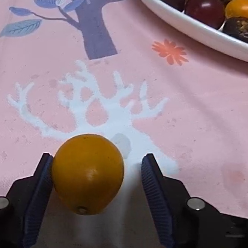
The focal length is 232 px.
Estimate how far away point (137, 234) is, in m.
0.107
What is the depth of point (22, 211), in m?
0.076
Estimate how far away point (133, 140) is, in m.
0.141
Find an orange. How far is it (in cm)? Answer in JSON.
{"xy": [87, 173], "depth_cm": 10.0}
